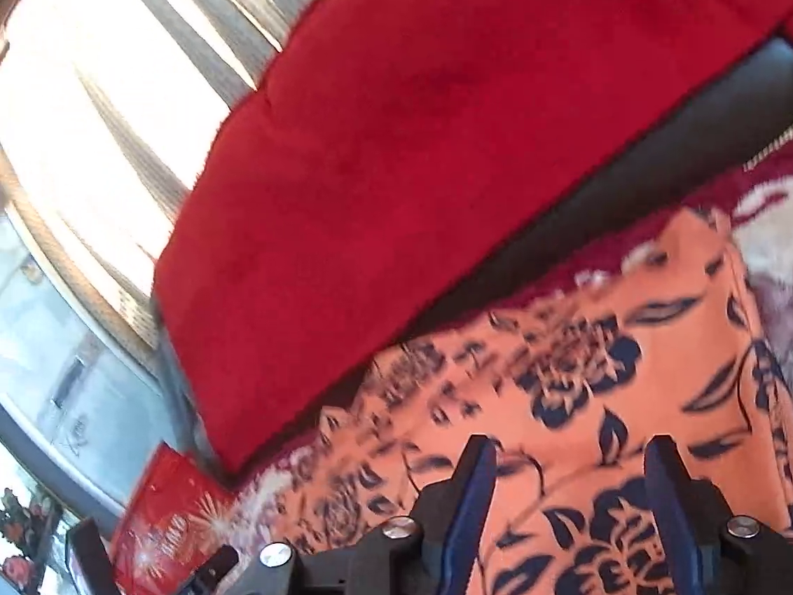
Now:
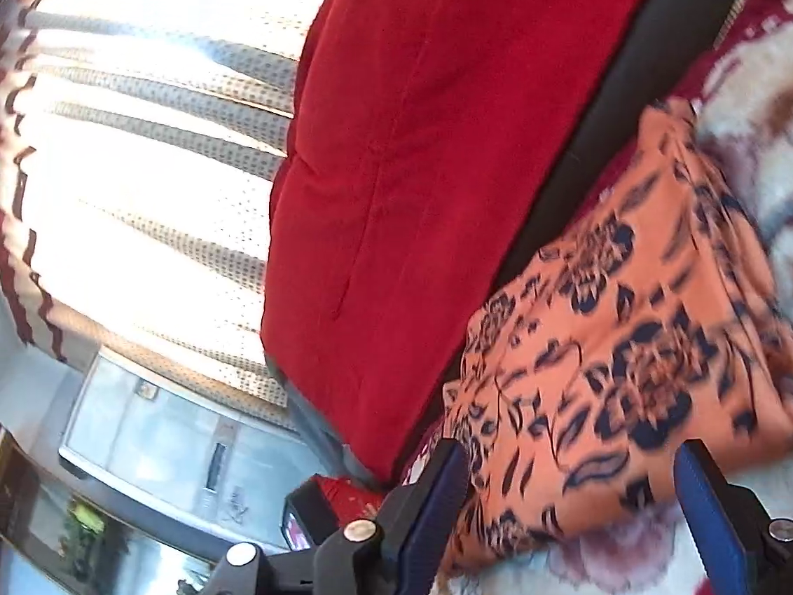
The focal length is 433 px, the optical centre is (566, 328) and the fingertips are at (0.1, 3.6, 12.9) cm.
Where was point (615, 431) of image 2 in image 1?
out of view
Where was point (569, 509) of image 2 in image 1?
out of view
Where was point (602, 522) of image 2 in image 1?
out of view
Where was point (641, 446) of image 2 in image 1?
out of view
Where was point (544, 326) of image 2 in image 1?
[486, 415]
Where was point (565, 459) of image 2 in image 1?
out of view
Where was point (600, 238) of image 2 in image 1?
[585, 338]
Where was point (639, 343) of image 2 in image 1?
[632, 504]
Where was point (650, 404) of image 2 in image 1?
[648, 588]
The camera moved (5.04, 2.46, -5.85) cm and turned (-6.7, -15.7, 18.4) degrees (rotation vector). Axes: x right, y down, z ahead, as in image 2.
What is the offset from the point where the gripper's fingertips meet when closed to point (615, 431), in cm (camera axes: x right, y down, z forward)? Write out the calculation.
Same point in image 1: out of view, so can't triangulate
Depth: about 19.0 cm
Right of the camera = (x - centre x) * depth / focal length = (615 - 566) * 19.0 / 433 = 2.2 cm
Down from the camera = (y - centre y) * depth / focal length = (431 - 328) * 19.0 / 433 = 4.5 cm
From the fingertips = (right, down, depth) - fingertips = (2.2, 4.5, 19.0) - (0.1, 3.6, 12.9) = (2.1, 0.9, 6.1) cm
Would the fingertips close on that exact spot? no
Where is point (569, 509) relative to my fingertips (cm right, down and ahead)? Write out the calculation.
Same point in image 1: out of view, so can't triangulate
Depth: about 20.4 cm
Right of the camera: about 0.1 cm
Down from the camera: about 9.1 cm
From the fingertips = (right, down, depth) - fingertips = (0.1, 9.1, 20.4) - (0.1, 3.6, 12.9) = (0.0, 5.5, 7.5) cm
Would the fingertips close on that exact spot? no
